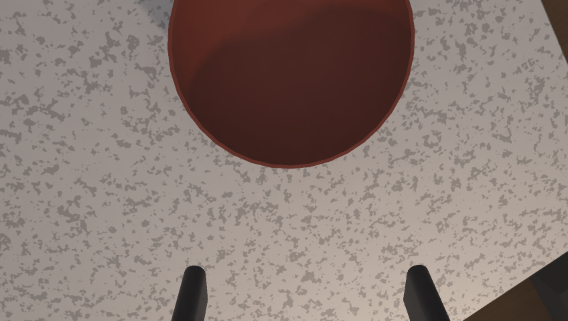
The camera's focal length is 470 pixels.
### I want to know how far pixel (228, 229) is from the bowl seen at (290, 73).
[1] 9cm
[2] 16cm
2

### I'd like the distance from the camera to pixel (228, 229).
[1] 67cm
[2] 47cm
2

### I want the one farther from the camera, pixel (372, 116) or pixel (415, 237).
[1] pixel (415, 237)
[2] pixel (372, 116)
1

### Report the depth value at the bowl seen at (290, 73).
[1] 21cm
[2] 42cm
2

